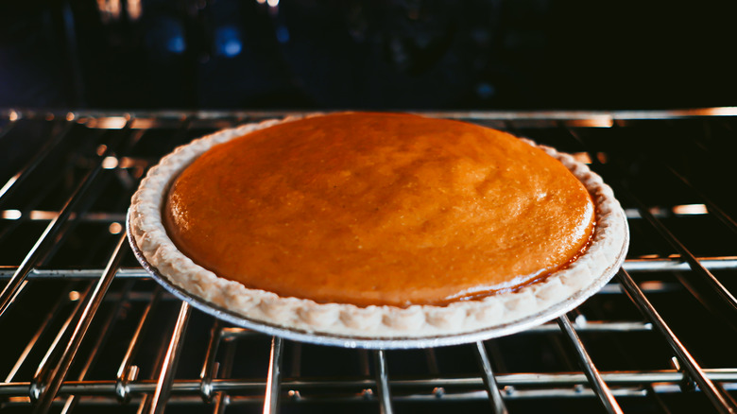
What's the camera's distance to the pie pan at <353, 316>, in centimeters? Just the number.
33.9
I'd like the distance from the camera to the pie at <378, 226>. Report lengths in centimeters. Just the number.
37.8
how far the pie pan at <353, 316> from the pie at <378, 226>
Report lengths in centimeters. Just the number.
5.6
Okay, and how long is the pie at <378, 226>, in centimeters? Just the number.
25.5
